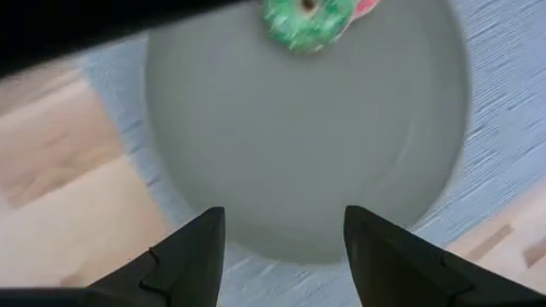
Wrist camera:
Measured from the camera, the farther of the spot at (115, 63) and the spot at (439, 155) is the spot at (439, 155).
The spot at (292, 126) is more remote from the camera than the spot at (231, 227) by 2.8 cm.
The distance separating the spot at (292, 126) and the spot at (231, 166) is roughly 4.5 cm.
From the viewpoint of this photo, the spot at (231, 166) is 19.2 cm away.
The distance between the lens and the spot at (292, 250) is 19.3 cm.
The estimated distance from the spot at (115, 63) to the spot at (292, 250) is 13.8 cm.
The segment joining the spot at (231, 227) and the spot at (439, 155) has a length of 15.0 cm.
